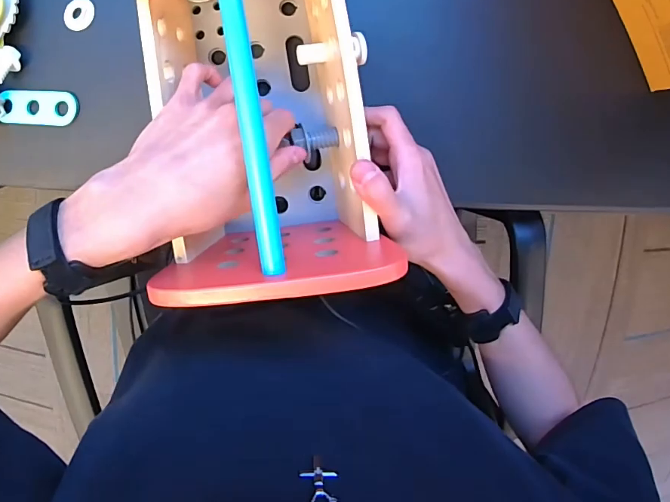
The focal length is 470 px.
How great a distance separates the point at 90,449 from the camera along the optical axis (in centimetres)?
29.5

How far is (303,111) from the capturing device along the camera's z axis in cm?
39.2

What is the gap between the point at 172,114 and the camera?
0.959 ft

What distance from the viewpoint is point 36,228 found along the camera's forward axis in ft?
0.816

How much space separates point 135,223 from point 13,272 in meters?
0.093

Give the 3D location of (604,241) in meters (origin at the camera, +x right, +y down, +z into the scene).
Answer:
(0.808, 0.007, 1.213)

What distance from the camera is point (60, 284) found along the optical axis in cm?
25.4

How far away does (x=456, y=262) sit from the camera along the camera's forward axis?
375mm

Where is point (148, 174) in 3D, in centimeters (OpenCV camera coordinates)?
(-11.3, -4.5, 26.4)

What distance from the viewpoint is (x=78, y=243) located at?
252 millimetres

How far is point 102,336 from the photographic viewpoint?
1.175 m

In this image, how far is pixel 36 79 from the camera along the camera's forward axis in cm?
37.4

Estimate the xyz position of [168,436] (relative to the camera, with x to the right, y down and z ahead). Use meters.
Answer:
(-0.116, 0.144, 0.313)

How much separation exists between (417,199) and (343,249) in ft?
0.241
